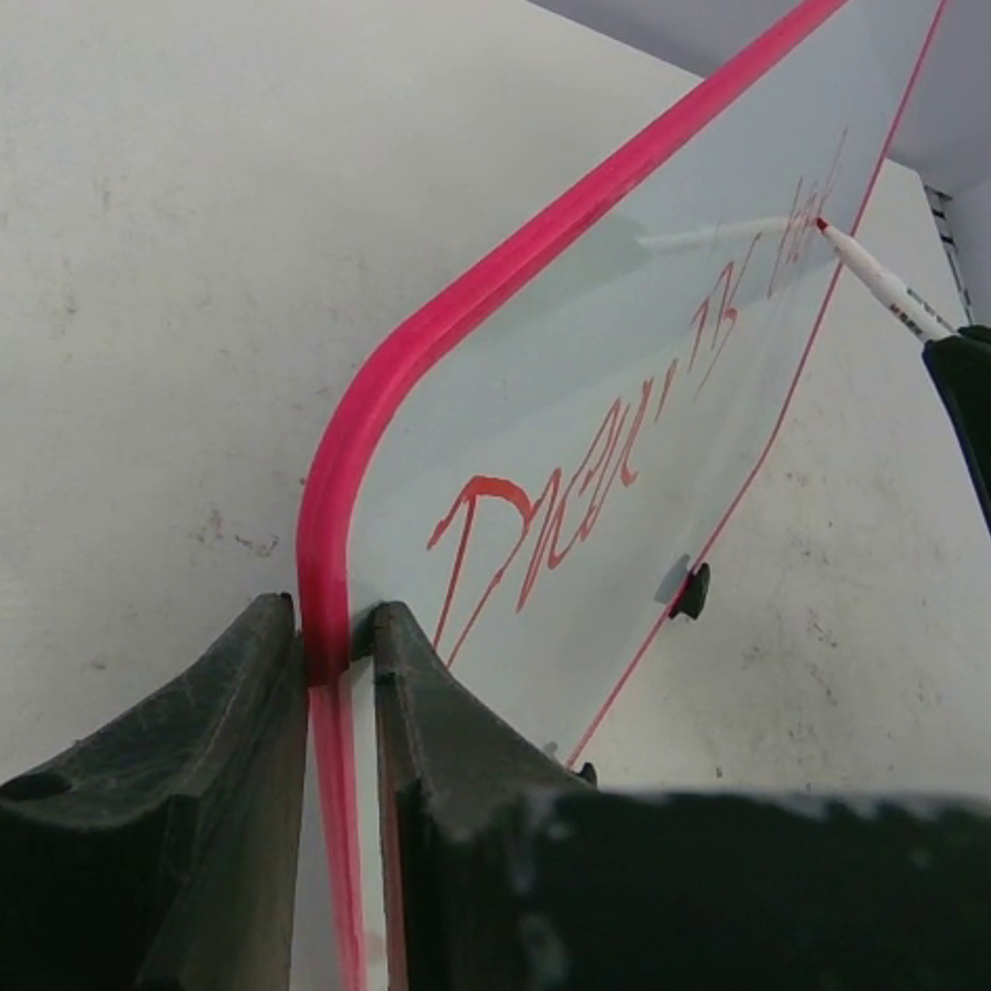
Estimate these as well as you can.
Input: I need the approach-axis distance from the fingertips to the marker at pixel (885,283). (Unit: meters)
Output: 0.202 m.
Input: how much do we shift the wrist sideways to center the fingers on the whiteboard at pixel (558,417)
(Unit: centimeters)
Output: Right: 4.3 cm.
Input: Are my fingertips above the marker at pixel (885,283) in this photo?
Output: No.
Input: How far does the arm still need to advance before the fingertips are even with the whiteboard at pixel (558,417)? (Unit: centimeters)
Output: 4.7 cm.
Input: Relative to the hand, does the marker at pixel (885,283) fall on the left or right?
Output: Right.
